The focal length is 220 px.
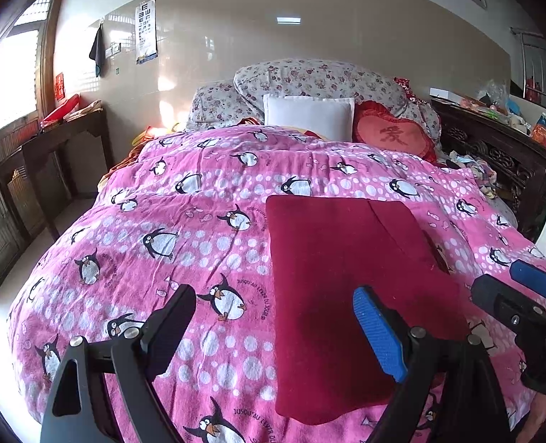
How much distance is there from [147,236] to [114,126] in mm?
1726

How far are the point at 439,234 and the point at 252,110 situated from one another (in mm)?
932

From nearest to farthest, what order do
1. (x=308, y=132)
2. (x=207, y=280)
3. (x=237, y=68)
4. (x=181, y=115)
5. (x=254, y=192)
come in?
(x=207, y=280) < (x=254, y=192) < (x=308, y=132) < (x=237, y=68) < (x=181, y=115)

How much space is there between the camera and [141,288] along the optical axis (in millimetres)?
213

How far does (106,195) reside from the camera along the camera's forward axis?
0.407 m

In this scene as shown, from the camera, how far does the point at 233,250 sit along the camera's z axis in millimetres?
277

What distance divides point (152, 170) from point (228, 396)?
43.6 centimetres

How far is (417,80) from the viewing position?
1.003 m

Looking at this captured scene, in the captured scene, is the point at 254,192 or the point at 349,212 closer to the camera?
the point at 349,212

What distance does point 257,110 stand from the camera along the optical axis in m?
0.938

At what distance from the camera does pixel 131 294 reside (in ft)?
0.665

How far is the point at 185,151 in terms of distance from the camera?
42.6 centimetres

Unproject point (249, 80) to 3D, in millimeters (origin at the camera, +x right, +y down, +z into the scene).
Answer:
(-116, -688, 911)

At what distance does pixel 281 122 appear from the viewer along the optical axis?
0.857m

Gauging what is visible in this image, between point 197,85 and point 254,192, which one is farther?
point 197,85

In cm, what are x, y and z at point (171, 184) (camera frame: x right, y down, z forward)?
(-19.2, -7.1, 37.8)

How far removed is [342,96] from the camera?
2.904 feet

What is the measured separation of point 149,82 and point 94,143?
0.753 meters

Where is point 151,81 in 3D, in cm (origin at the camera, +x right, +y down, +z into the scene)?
(-86.4, -99.2, 114.4)

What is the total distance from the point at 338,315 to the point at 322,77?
1066 mm

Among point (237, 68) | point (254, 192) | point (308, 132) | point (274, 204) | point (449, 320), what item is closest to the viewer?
point (449, 320)

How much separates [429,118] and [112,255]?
4.513ft

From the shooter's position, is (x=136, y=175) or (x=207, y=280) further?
(x=136, y=175)
